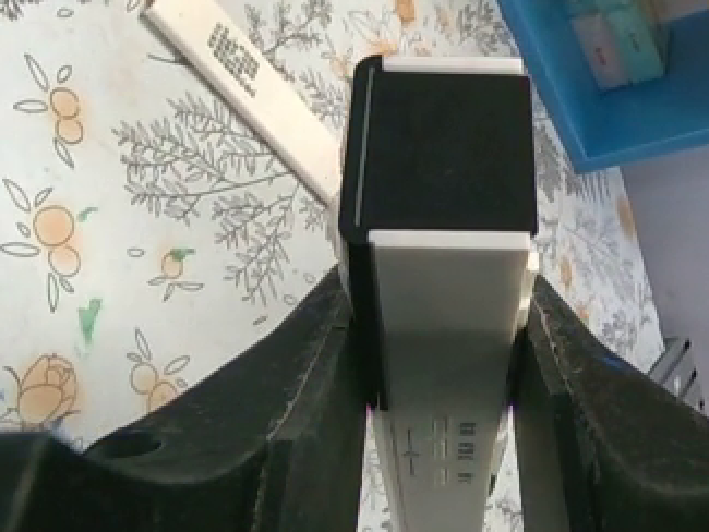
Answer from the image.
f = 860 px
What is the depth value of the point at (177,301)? 27.4 cm
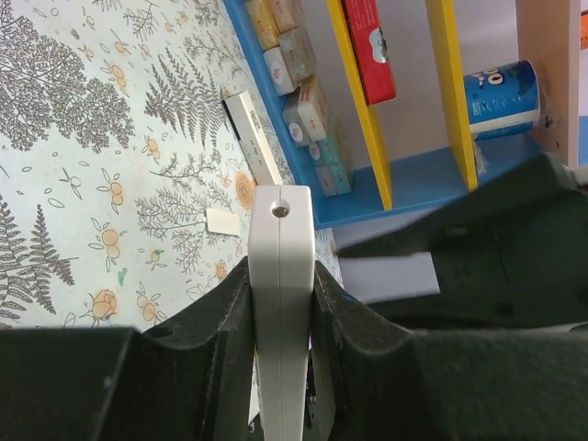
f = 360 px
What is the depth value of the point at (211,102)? 40.3 cm
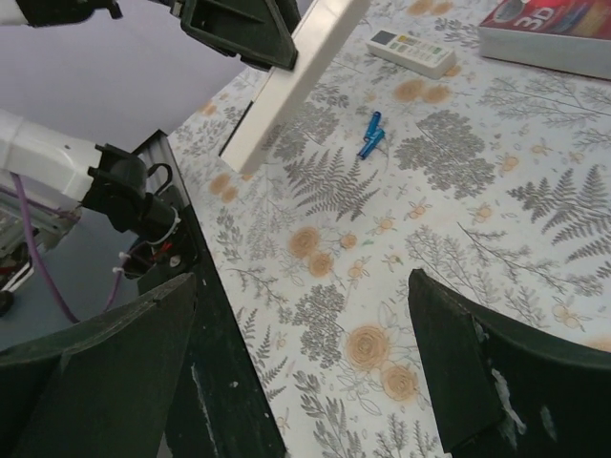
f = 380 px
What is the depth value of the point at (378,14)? 60.2 cm
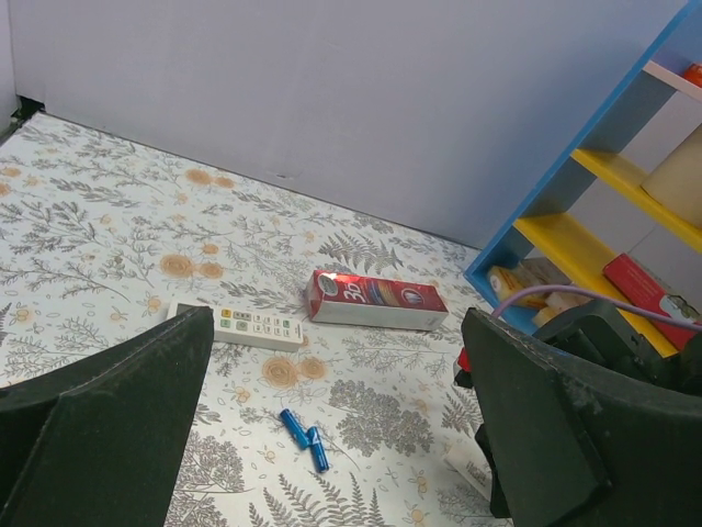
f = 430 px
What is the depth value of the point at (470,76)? 67.8 cm
